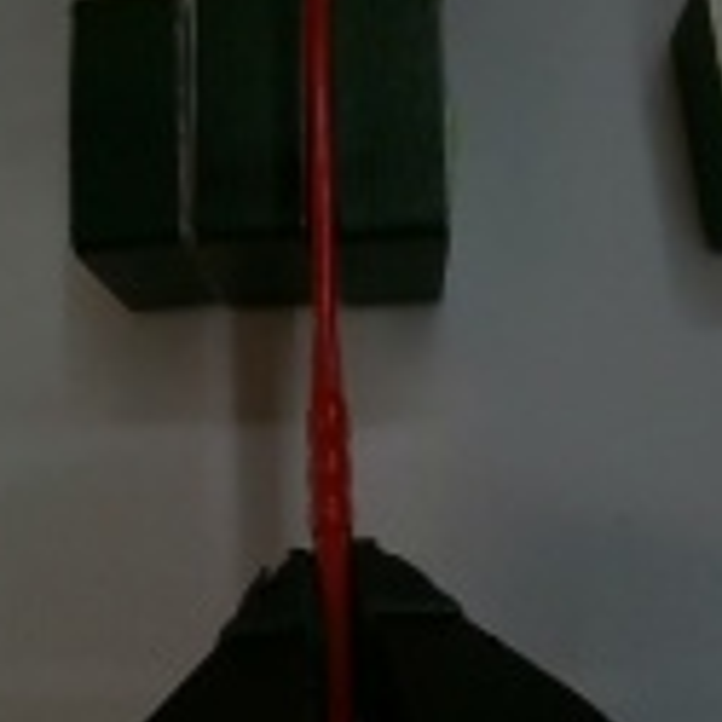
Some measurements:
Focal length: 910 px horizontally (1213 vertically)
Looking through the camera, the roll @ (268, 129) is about 6.0 inches away.
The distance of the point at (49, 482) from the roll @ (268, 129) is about 2.9 inches.
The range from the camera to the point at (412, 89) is 5.9 inches.
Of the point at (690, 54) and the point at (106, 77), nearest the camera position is the point at (106, 77).
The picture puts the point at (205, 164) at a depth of 6.0 inches.
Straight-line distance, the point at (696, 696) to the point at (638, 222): 2.7 inches.
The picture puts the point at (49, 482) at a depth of 7.2 inches.
